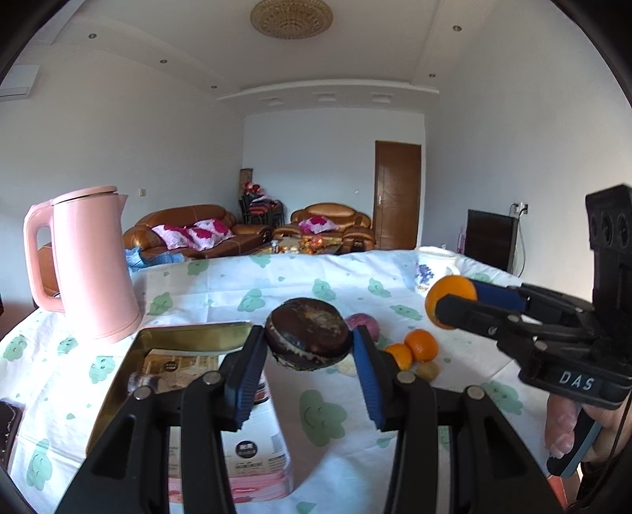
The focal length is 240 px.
the spot at 295,72 z distance from camera (mm): 2701
the spot at 152,311 z distance from camera (mm): 367
the spot at 219,107 z distance from camera (mm): 3329
the spot at 270,412 z distance from camera (mm): 195
the spot at 352,323 z distance from camera (mm): 293
the spot at 507,330 z distance from camera (mm): 88
camera depth of the spot at 292,331 (mm): 105
the spot at 292,331 / the spot at 270,412 distance (mm): 141
